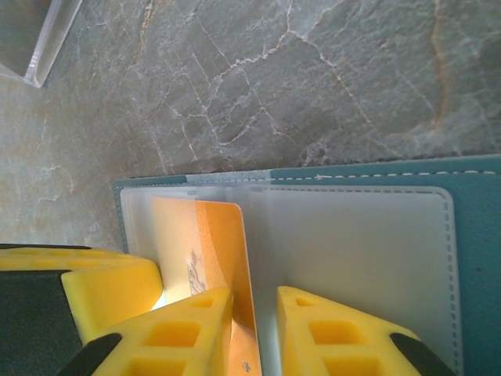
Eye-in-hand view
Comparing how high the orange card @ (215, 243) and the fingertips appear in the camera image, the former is higher.
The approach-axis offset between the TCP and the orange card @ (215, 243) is 16 mm.
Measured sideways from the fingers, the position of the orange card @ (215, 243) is 13 mm to the left.
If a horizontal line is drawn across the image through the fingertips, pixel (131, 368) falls below it.
